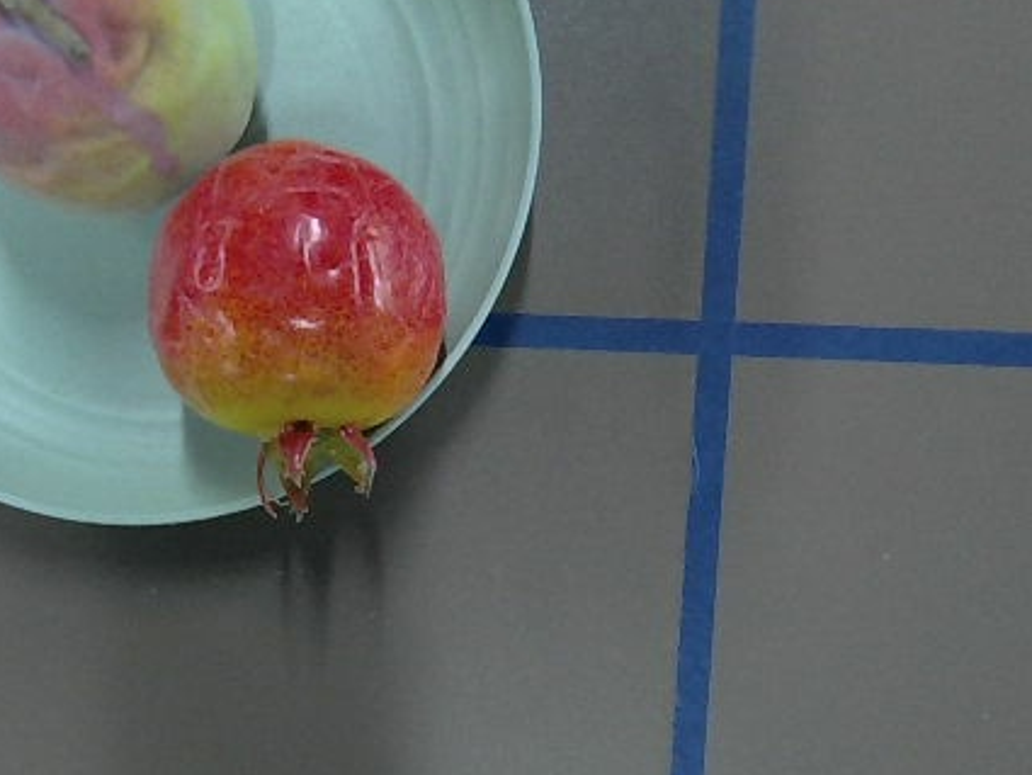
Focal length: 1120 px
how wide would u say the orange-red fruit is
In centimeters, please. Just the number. 7.7
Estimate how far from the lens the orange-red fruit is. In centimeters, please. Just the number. 26.7
